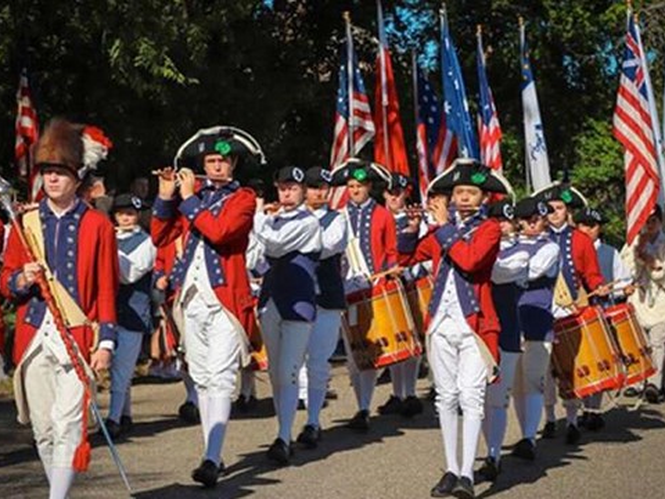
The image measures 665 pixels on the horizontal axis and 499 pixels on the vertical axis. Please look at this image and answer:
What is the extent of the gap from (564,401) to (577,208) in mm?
2087

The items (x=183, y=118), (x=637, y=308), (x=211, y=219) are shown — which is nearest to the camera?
(x=211, y=219)

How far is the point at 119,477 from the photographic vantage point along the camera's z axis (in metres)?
9.37

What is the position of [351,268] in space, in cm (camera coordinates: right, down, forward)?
(17, 17, 1290)

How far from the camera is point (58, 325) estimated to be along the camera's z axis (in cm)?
726

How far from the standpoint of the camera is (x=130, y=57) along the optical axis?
54.4 ft

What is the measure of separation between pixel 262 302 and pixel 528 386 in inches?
84.8

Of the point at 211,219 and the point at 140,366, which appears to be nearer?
the point at 211,219

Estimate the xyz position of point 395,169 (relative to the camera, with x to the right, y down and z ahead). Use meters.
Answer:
(0.89, -1.12, 19.71)

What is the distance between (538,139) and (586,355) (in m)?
7.82

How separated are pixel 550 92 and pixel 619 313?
19.2 meters

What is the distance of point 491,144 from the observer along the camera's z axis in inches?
737

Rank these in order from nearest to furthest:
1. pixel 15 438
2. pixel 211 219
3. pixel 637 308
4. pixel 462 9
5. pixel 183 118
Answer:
pixel 211 219
pixel 15 438
pixel 637 308
pixel 183 118
pixel 462 9

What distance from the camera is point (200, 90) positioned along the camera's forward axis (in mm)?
19686

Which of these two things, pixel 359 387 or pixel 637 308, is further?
pixel 637 308

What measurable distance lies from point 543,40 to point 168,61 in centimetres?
1507

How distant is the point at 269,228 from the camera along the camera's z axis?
1021 cm

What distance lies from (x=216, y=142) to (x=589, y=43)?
22.3m

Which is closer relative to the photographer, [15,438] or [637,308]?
[15,438]

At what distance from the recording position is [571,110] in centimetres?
3087

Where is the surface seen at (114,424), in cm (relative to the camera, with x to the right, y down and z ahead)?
(-180, 145, 1154)

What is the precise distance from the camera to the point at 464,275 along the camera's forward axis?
9.04m

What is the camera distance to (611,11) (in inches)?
1175
